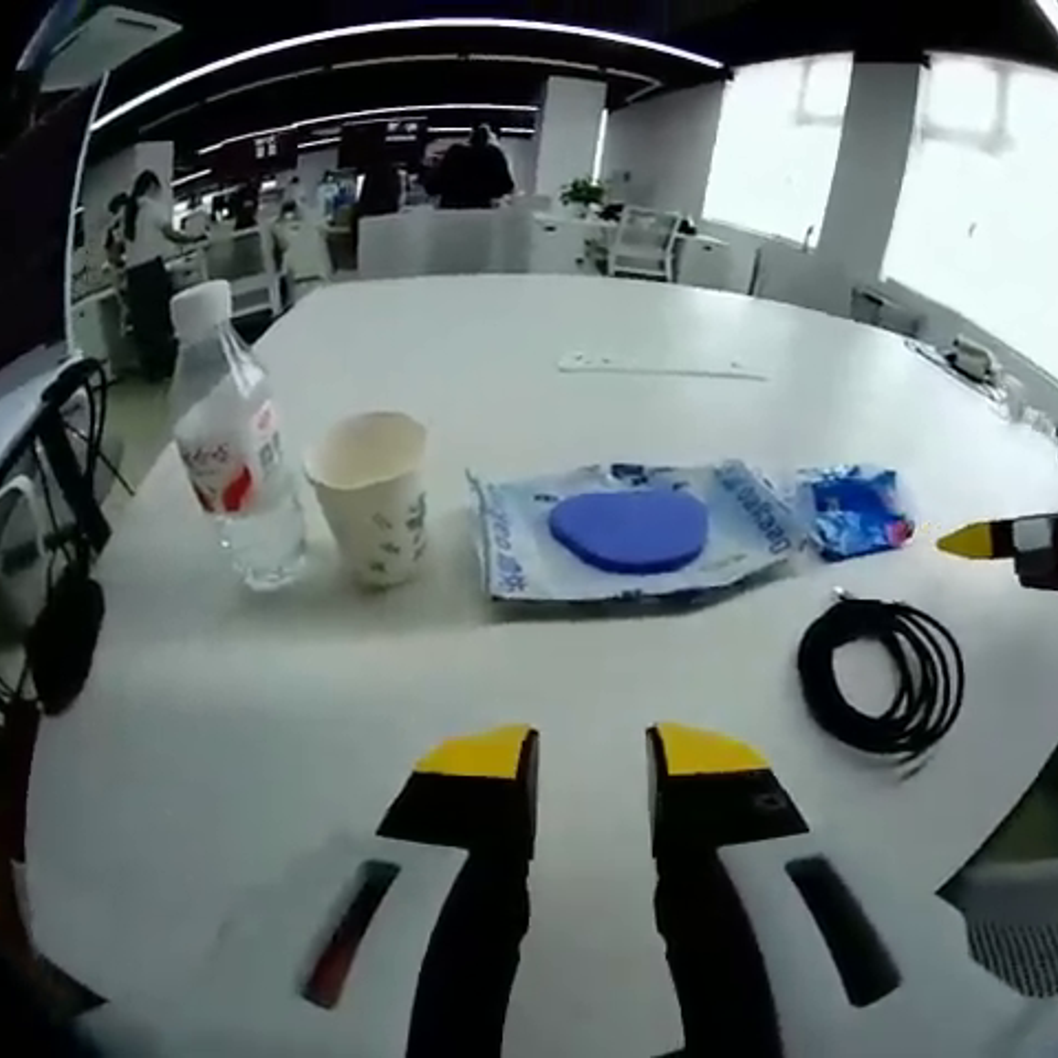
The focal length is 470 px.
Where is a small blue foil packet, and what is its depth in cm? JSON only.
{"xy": [856, 508], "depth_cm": 36.0}
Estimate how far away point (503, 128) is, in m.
3.631
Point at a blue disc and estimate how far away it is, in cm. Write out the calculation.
Location: (635, 530)
Opposite edges: (549, 530), (706, 530)
Span in pixels = 706 - 549 = 157 px
Actual span: about 10.3 cm
Depth = focal length * actual span / span in pixels = 470 * 10.3 / 157 = 30.8 cm
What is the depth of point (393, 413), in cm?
24.0
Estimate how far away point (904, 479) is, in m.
0.442
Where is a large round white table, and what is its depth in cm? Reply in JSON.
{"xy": [602, 331], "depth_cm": 64.4}
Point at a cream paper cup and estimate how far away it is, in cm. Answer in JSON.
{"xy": [375, 497], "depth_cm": 20.1}
